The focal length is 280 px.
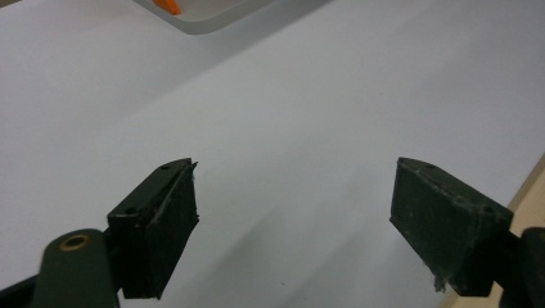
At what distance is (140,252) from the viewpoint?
6.2 cm

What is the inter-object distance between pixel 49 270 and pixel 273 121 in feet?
0.436

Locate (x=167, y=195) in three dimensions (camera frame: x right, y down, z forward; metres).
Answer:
(-0.027, 0.011, 0.072)

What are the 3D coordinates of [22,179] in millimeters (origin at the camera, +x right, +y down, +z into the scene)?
(-144, 14, 159)

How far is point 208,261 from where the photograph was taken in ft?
0.398

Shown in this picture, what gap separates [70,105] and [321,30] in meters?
0.202

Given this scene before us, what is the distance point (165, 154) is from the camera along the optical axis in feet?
0.529

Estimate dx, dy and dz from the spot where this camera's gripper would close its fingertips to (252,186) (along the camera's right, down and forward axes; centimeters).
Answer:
(-2.0, 0.9, 2.9)

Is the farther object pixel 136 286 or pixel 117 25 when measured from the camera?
pixel 117 25

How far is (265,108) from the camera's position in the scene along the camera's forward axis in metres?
0.178

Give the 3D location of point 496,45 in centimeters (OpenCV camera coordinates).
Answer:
(16.3, -7.9, 20.1)

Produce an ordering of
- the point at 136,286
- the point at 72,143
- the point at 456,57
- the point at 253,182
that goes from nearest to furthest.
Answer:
the point at 136,286, the point at 253,182, the point at 72,143, the point at 456,57

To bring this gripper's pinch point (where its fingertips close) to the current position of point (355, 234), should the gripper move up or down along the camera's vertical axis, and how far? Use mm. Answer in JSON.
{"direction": "down", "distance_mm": 28}

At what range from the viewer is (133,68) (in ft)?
0.726

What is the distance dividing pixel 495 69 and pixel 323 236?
168 mm

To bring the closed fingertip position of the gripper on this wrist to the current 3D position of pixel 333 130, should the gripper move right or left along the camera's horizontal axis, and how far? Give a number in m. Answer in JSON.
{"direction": "right", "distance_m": 0.026}

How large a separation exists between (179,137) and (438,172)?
0.138 meters

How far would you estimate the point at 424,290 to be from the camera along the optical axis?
4.22 inches

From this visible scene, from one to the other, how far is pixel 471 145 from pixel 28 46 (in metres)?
0.365

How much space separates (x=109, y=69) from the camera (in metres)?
0.223

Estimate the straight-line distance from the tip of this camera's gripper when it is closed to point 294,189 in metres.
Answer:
0.029

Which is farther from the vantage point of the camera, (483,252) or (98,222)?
(98,222)

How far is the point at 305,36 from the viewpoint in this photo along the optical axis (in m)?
0.227

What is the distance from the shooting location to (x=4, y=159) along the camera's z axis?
0.558 feet

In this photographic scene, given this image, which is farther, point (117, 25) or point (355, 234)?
point (117, 25)

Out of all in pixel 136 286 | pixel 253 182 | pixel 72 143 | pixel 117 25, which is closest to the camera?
pixel 136 286

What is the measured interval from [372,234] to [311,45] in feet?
0.508
